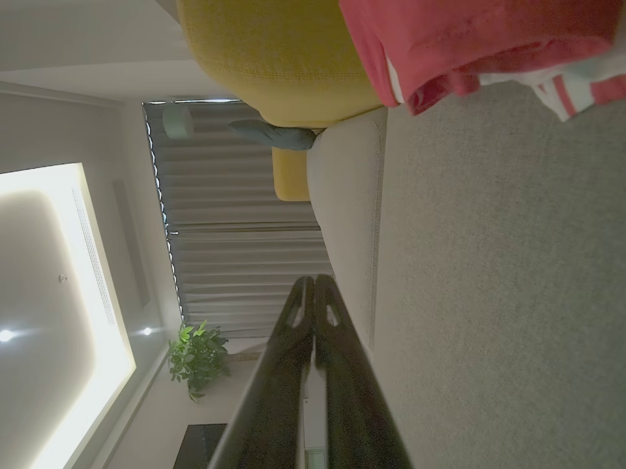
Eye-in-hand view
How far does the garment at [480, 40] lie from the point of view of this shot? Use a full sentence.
By my estimate, the garment at [480, 40] is 0.10 m from the camera.

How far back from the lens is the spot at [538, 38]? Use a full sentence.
In this image, the depth of the spot at [538, 38] is roughly 0.09 m.

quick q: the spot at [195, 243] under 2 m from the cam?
No

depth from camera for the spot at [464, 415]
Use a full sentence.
The z-distance from the camera to the spot at [464, 415] is 0.21 m.

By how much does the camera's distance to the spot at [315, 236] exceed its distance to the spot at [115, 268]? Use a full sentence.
Along the viewing axis, the spot at [315, 236] lies beyond the spot at [115, 268] by 0.62 m.

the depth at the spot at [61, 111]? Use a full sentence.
The camera sees the spot at [61, 111] at a depth of 2.70 m.

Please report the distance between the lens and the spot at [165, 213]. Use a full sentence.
The range from the camera to the spot at [165, 213] is 3.91 m.

